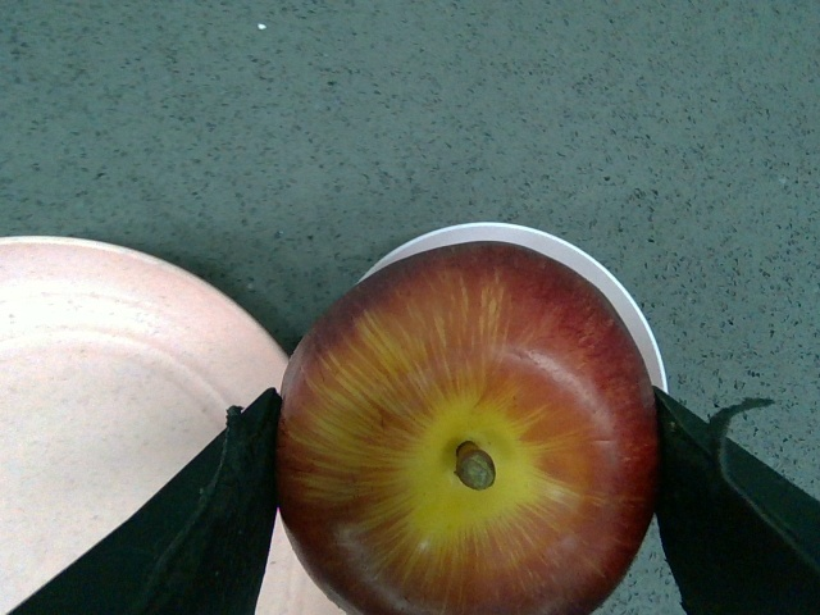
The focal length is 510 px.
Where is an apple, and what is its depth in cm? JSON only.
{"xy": [468, 442], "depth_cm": 8.2}
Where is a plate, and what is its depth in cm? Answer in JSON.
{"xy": [126, 355], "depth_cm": 19.4}
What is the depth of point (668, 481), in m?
0.09
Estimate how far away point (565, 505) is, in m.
0.08
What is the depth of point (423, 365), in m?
0.08
